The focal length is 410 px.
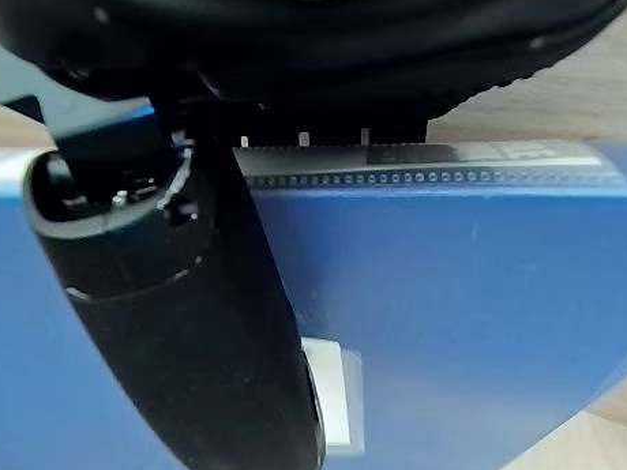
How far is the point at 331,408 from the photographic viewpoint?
5.12 inches

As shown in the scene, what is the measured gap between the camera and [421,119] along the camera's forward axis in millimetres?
86

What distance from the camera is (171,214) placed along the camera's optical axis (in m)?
0.053

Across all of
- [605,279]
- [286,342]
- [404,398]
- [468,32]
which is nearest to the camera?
[468,32]

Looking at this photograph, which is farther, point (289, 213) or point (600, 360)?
point (600, 360)

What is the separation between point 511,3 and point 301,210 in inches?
1.88

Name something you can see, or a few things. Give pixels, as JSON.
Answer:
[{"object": "blue folder", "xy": [503, 315]}]

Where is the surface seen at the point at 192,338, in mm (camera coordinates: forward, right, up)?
(62, -19, -16)

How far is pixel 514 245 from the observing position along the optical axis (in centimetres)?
9.4

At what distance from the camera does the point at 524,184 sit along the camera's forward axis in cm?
8.6

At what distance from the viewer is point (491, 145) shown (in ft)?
0.308

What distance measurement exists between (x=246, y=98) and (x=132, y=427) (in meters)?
0.121

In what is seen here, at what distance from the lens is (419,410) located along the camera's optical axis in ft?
0.442

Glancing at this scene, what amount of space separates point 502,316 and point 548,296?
0.45 inches

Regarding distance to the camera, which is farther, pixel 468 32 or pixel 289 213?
pixel 289 213

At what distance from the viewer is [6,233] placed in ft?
0.270

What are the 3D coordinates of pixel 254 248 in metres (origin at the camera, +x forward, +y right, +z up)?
(0.064, -0.009, -0.002)

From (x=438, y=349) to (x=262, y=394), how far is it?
0.200ft
